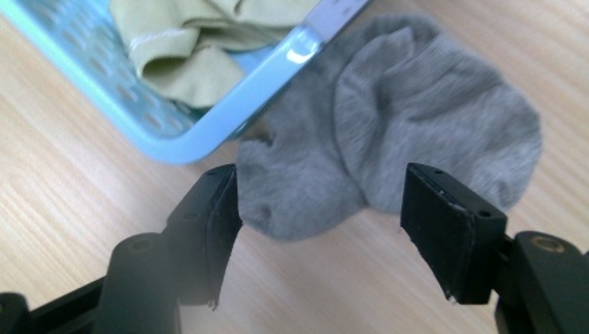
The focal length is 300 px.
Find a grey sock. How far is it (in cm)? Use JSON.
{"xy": [396, 131], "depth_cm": 15.0}
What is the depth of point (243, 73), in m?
0.169
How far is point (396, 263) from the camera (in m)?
0.180
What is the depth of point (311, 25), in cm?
9.6
